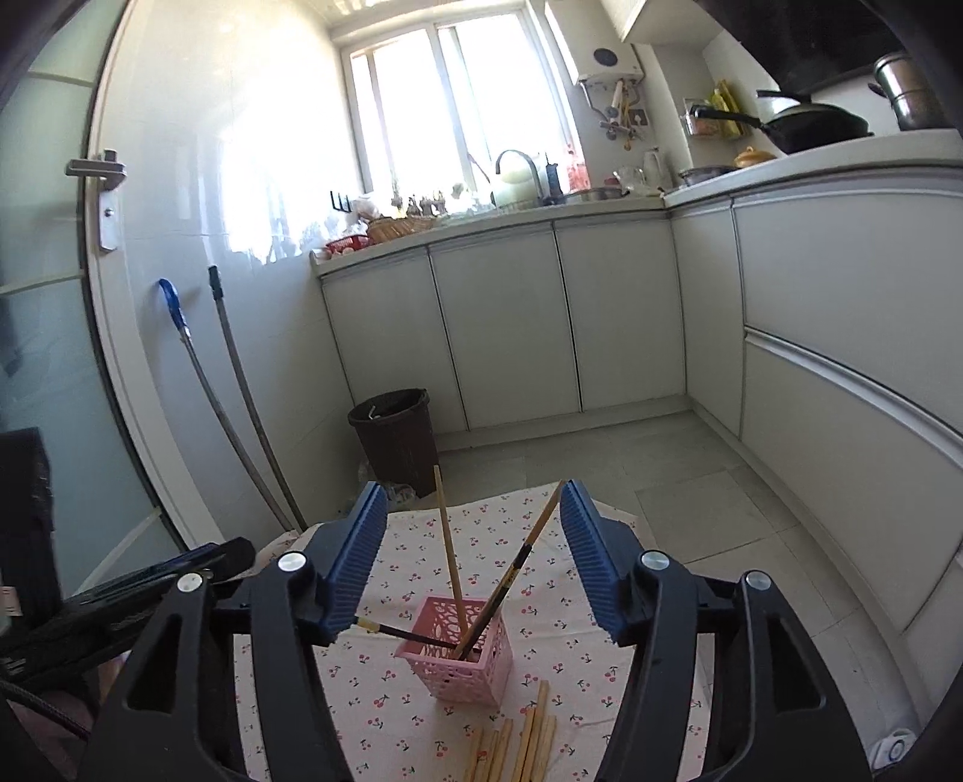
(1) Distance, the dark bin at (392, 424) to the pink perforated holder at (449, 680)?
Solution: 81.5 centimeters
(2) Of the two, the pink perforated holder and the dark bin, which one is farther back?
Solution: the dark bin
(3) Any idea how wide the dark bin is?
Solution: 21.6 centimeters
